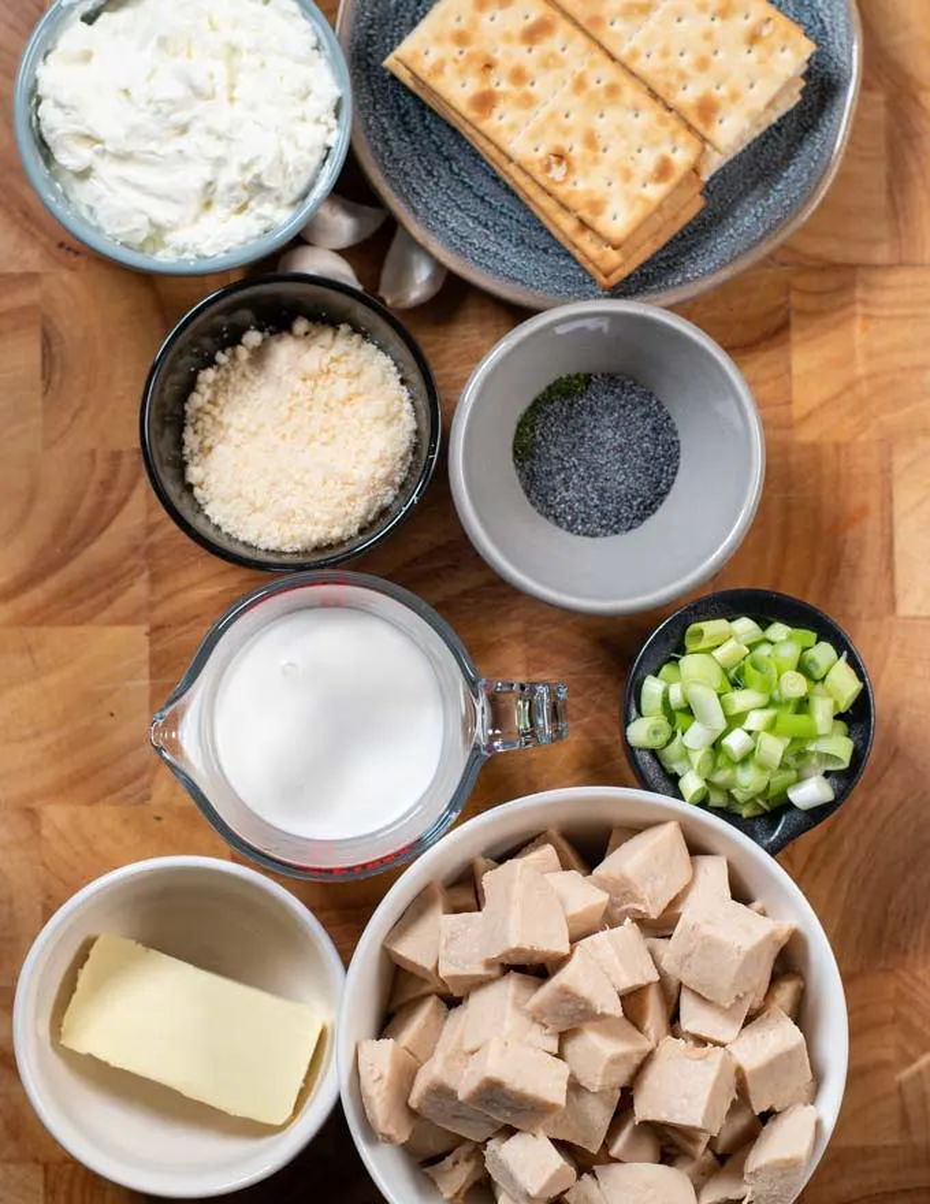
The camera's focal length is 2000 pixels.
the stick of butter near 190,1029 span (inches): 3
the white ceramic bowl near 211,941 distance from lens (inches): 26
grip width for the glass measuring cup near 458,757 (inches): 4
the stick of butter near 190,1029 / the glass measuring cup near 458,757 distance (inches): 5
object width the white ceramic bowl near 211,941 (inches): 4
the glass measuring cup near 458,757 distance from viewpoint (inches): 25
